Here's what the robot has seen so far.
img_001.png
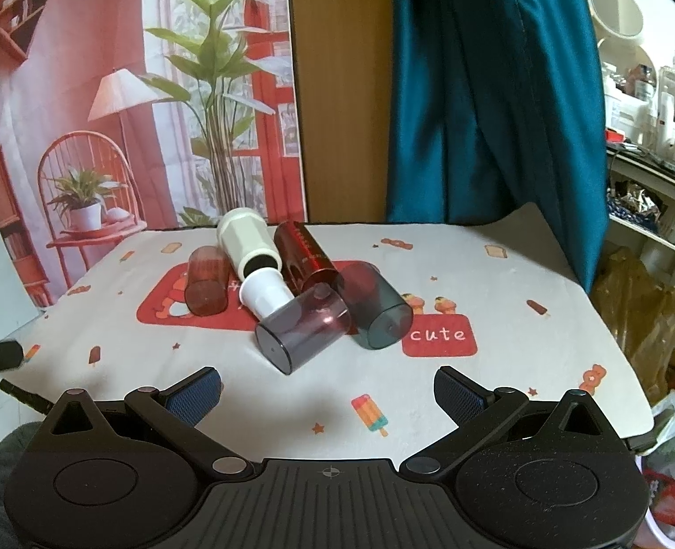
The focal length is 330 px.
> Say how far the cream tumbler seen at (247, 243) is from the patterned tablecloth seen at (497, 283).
39.8 cm
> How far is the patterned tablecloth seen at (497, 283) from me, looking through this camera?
48.8 cm
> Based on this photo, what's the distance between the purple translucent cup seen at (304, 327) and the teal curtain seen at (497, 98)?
46.1 cm
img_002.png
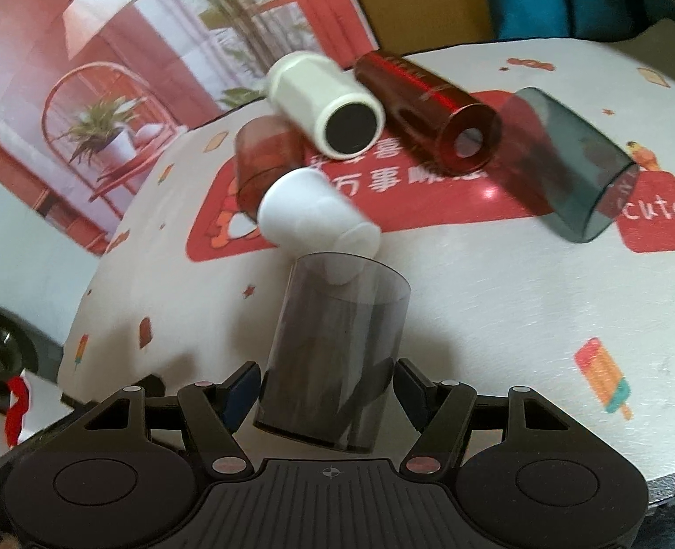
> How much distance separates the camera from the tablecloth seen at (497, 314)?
18.2 cm
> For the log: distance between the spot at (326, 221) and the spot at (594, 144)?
17.6 cm
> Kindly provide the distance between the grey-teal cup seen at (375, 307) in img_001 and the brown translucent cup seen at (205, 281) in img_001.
23.2 cm
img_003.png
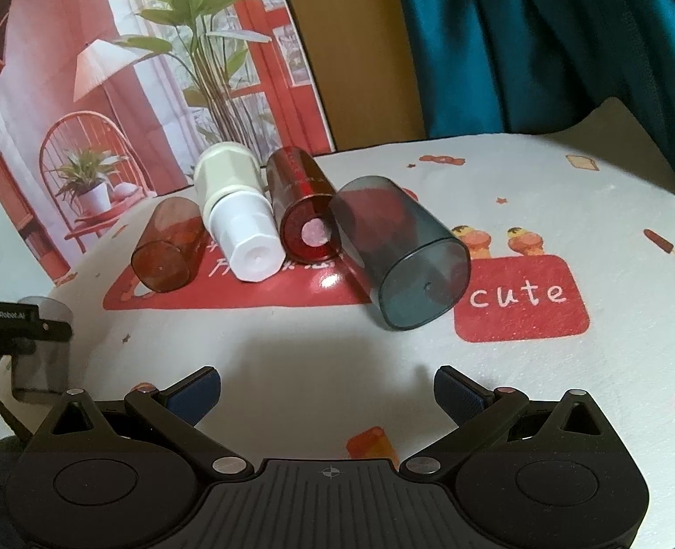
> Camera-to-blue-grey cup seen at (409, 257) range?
16.9 cm
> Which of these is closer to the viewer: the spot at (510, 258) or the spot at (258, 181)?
The spot at (510, 258)
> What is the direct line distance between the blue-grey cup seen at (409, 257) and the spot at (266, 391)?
12.1 cm
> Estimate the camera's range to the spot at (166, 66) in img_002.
57.3 cm
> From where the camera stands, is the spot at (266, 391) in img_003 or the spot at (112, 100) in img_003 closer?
The spot at (266, 391) in img_003
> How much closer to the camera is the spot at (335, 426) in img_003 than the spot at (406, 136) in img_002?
12.8 cm
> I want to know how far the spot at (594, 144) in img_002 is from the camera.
14.0 cm
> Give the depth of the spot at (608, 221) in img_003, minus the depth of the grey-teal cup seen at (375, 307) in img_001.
-13.6 cm
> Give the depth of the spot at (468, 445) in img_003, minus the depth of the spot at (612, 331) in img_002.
-8.3 cm
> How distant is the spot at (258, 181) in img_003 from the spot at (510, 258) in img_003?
26.4 cm
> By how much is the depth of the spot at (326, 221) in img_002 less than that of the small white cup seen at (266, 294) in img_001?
21.5 cm
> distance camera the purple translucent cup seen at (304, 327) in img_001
35.2 cm
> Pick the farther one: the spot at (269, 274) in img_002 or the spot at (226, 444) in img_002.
The spot at (269, 274) in img_002
